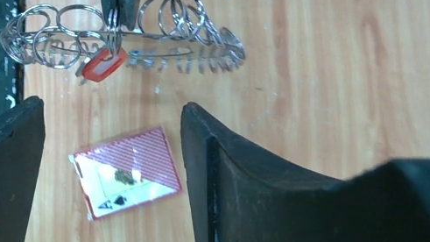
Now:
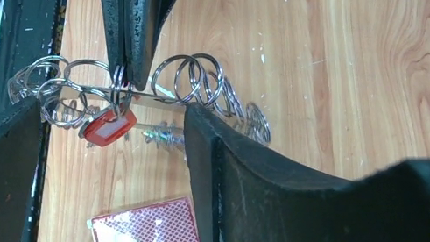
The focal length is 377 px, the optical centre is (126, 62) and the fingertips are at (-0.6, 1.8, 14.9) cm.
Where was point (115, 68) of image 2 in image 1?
[109, 12]
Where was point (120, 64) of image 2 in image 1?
[113, 8]
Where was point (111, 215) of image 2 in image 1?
[91, 148]
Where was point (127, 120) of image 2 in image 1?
[119, 57]
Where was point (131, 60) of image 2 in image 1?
[123, 3]
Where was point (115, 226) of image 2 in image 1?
[95, 158]
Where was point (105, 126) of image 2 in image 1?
[100, 65]
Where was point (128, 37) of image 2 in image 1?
out of view
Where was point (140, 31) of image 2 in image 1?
out of view
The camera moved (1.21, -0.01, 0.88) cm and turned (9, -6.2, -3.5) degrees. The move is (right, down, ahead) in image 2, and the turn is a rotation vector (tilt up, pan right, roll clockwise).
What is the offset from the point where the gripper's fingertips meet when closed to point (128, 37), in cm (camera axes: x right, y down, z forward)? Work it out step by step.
Match in image 1: out of view, so can't triangulate
Estimated depth ≈ 13.2 cm
Right of the camera = (x - centre x) · depth / focal length = (128 - 126) · 13.2 / 377 = 0.1 cm
Down from the camera = (y - centre y) · depth / focal length = (37 - 62) · 13.2 / 377 = -0.9 cm
Offset = (right, down, depth) - fingertips = (0.1, -0.9, 13.2) - (-0.6, 1.8, 14.9) = (0.7, -2.7, -1.7) cm
Would the fingertips close on that exact spot? no
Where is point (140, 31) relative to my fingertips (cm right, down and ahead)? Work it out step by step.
Match in image 1: out of view, so can't triangulate
Estimated depth ≈ 13.0 cm
Right of the camera = (x - centre x) · depth / focal length = (140 - 126) · 13.0 / 377 = 0.5 cm
Down from the camera = (y - centre y) · depth / focal length = (31 - 62) · 13.0 / 377 = -1.1 cm
Offset = (right, down, depth) - fingertips = (0.5, -1.1, 13.0) - (-0.6, 1.8, 14.9) = (1.1, -2.9, -1.9) cm
Would the fingertips close on that exact spot? no
